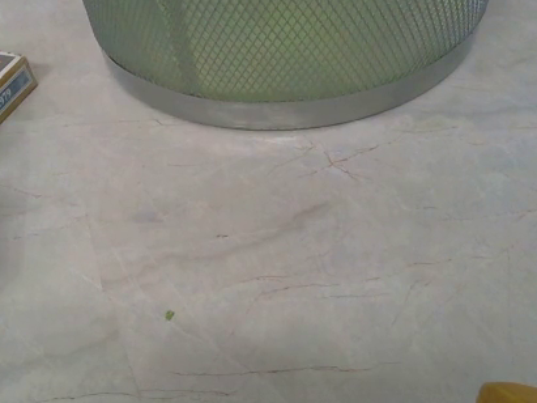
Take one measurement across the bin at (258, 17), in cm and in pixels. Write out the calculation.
True span ≈ 18.3 cm
Opposite edges: (89, 17), (481, 17)
Span in the image = 481 - 89 = 392 px
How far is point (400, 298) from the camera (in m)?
0.177
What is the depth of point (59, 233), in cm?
21.6
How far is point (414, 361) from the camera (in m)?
0.163
